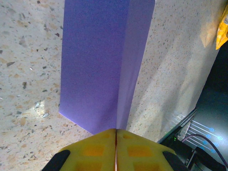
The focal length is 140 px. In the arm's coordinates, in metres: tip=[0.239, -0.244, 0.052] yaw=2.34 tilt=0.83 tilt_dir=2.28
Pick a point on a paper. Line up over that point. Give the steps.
Paper: pixel (100, 64)
Going straight down, the gripper lands at: (94, 120)
Gap right in the picture ≈ 0.008 m
Gap up in the picture ≈ 0.043 m
Picture right, in the arm's axes = (cos(yaw), sin(yaw)) = (cos(2.34), sin(2.34)) = (-0.696, 0.718)
Picture up, in the arm's axes = (-sin(yaw), cos(yaw)) = (-0.718, -0.696)
Move = gap right * picture right + gap up * picture up = 0.008 * (-0.696, 0.718) + 0.043 * (-0.718, -0.696) = (-0.036, -0.024) m
New position = tip + move = (0.239, -0.244) + (-0.036, -0.024) = (0.203, -0.268) m
Distance to move = sqrt((-0.036)^2 + (-0.024)^2) = 0.043 m
Lined up before moving (within 0.02 m)? 0.043 >= 0.02, so no
